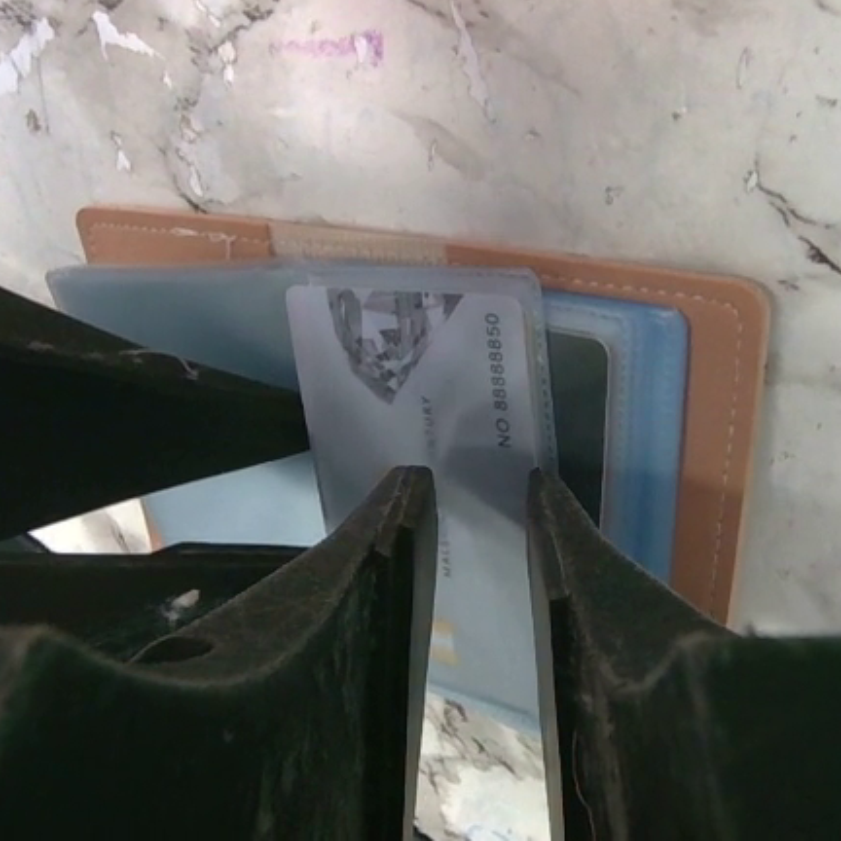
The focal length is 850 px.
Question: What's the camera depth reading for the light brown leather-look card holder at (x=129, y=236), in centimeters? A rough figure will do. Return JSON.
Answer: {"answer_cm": 20}

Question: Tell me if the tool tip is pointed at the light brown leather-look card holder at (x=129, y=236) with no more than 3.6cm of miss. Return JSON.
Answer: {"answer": false}

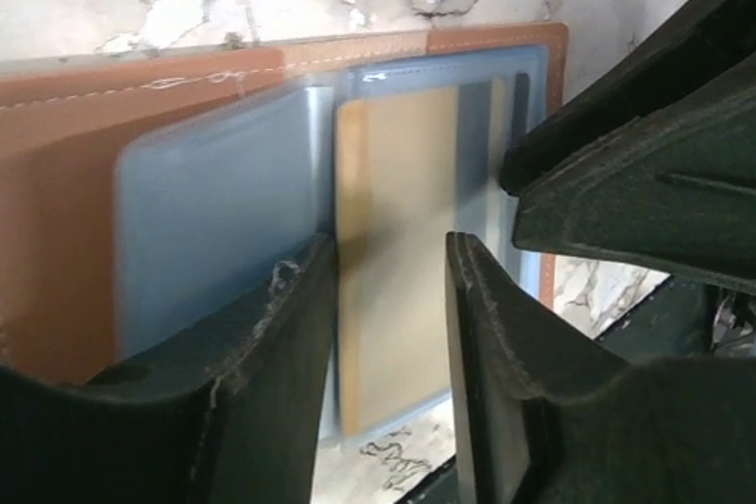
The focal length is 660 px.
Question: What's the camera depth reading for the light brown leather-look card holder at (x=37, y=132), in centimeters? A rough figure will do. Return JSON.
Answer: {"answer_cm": 10}

